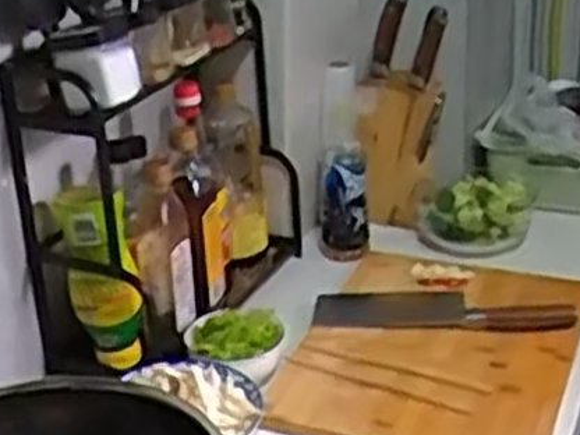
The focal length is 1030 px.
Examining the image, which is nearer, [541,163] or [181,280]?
[181,280]

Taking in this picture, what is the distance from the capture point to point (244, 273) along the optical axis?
140.1cm

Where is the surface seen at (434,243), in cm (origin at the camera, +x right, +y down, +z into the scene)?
(20.1, 3.6, 144.9)

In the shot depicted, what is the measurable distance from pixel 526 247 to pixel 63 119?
0.67m

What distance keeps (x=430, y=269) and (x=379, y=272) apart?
77 mm

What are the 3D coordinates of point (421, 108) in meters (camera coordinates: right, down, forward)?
(0.183, -0.152, 1.433)

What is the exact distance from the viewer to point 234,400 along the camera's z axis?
1051mm

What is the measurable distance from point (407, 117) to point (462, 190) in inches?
4.92

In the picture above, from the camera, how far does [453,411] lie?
1.09m

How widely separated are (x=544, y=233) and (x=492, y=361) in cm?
29.4

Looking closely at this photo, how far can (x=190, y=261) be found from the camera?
3.905 feet

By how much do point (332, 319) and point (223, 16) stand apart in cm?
41.0

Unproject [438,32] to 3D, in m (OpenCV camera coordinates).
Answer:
(0.198, -0.247, 1.375)

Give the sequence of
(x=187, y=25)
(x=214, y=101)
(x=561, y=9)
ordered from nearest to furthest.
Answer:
(x=187, y=25) < (x=214, y=101) < (x=561, y=9)

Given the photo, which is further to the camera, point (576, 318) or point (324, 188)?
point (324, 188)

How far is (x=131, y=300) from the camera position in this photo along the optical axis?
1149mm

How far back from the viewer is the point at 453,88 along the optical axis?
1437mm

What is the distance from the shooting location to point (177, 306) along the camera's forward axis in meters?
1.20

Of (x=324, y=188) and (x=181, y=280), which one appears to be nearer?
(x=181, y=280)

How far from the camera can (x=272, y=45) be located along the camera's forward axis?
51.70 inches

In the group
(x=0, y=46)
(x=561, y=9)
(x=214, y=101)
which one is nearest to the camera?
(x=0, y=46)

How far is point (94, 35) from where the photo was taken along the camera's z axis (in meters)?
1.01

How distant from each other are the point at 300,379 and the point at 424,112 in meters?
0.47
